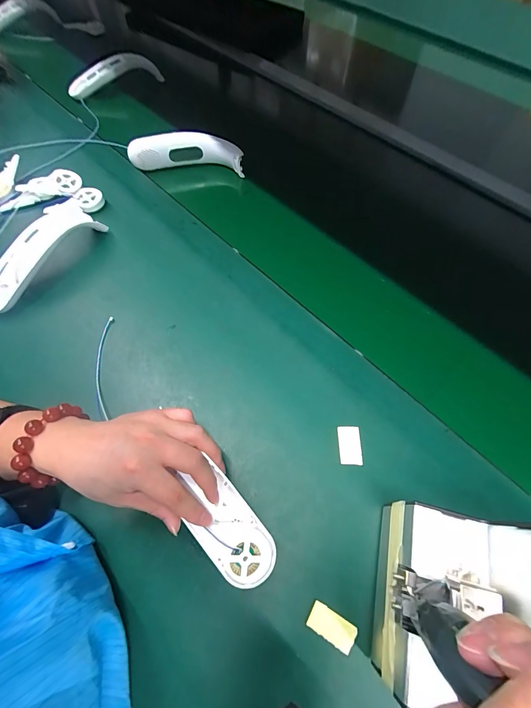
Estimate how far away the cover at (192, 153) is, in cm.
56.5
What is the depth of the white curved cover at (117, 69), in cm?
71.4
